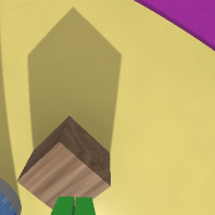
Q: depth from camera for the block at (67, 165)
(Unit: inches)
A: That's 6.0 inches.
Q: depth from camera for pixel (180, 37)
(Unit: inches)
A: That's 6.7 inches.
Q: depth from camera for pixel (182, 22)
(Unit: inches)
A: That's 6.6 inches.
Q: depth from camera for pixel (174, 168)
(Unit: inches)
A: That's 8.0 inches.
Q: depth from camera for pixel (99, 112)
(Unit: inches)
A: That's 7.4 inches.
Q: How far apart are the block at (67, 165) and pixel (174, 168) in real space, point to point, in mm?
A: 95 millimetres
